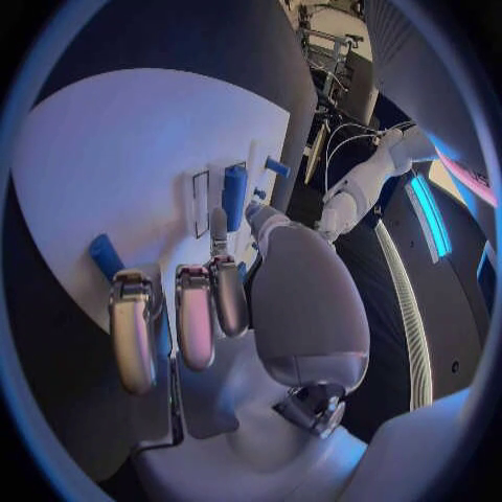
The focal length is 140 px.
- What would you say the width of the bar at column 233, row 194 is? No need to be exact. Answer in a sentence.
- The real-world width of the bar at column 233, row 194 is close to 1 inch.
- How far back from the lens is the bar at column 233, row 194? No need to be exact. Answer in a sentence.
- The camera's distance to the bar at column 233, row 194 comes out to 6 inches.
